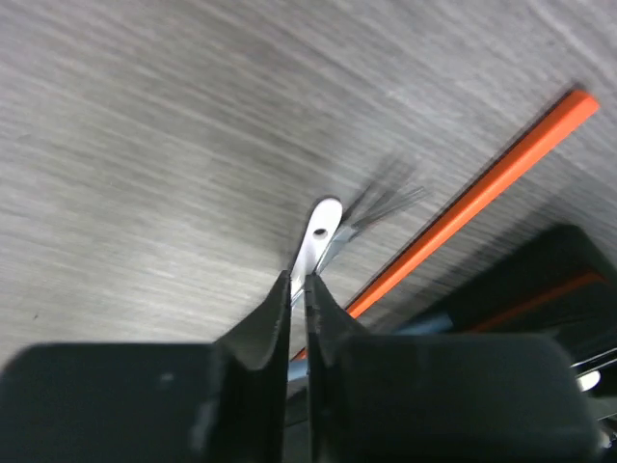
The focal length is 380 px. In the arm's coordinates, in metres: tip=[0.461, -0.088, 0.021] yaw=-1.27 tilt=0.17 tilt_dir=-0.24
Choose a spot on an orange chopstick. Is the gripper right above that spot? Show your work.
Orange chopstick: pixel (579, 105)
Spot straight below the gripper: (299, 267)
Gap right in the image: about 0.079 m
Gap up in the image: about 0.070 m
Image right, in the arm's axes = (cos(yaw), sin(yaw)) = (cos(-1.27), sin(-1.27)) = (0.296, -0.955)
Image up, in the arm's axes = (-sin(yaw), cos(yaw)) = (0.955, 0.296)
Move = gap right * image right + gap up * image up = 0.079 * (0.296, -0.955) + 0.070 * (0.955, 0.296) = (0.090, -0.055) m
Target = tip + move = (0.461, -0.088) + (0.090, -0.055) = (0.551, -0.143) m
Length of the move = sqrt(0.090^2 + (-0.055)^2) = 0.105 m
Lined up (within 0.02 m)? 0.105 >= 0.02, so no
